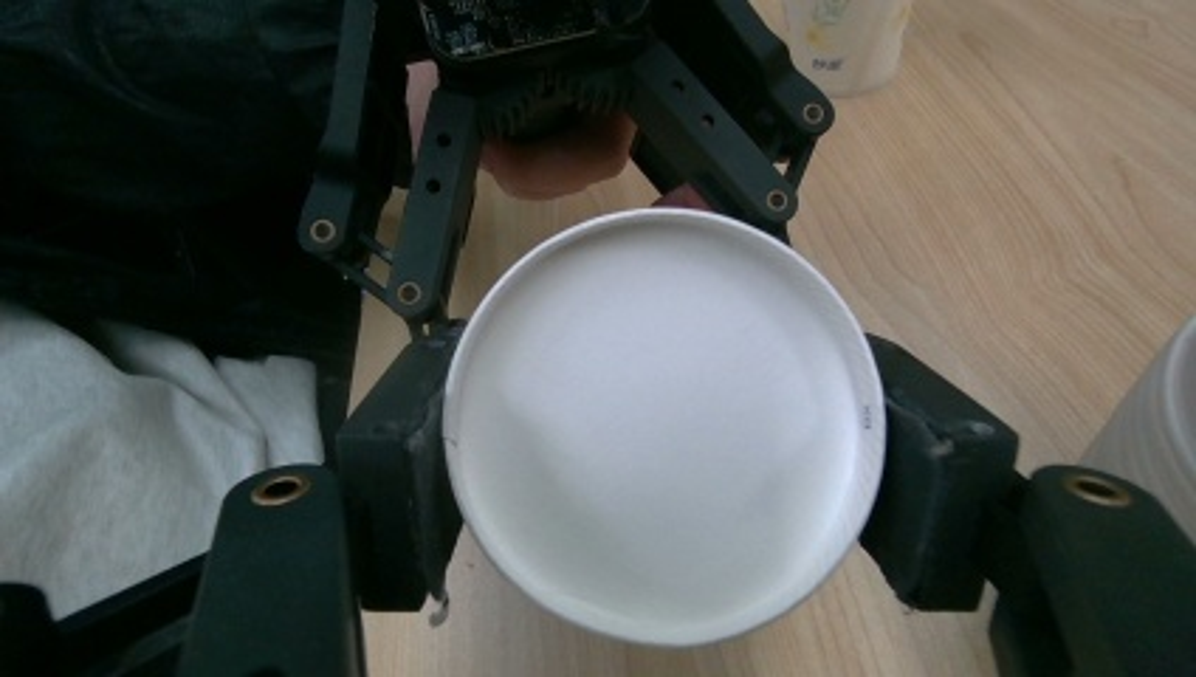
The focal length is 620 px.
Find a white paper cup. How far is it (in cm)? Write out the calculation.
Location: (667, 404)
Edges: (511, 579), (817, 274)
Span in the image = √((817 − 511)² + (579 − 274)²) = 432 px
Real span ≈ 5.3 cm
Distance = focal length × real span ÷ span in the image = 620 × 5.3 ÷ 432 = 7.6 cm
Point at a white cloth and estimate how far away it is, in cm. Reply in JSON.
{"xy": [142, 424], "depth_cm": 27.1}
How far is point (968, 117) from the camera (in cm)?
28.7
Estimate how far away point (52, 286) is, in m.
0.290
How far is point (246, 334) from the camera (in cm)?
34.4
